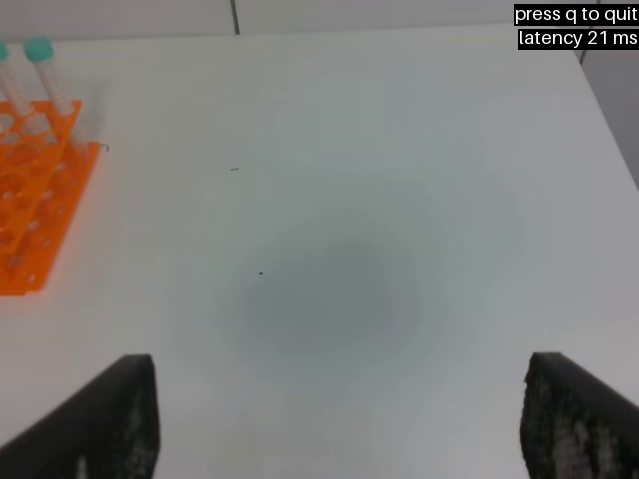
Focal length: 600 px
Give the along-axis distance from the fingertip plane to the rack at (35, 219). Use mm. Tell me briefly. About 345 mm, forward only.
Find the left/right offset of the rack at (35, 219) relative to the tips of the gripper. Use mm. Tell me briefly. About 222 mm left, I think.
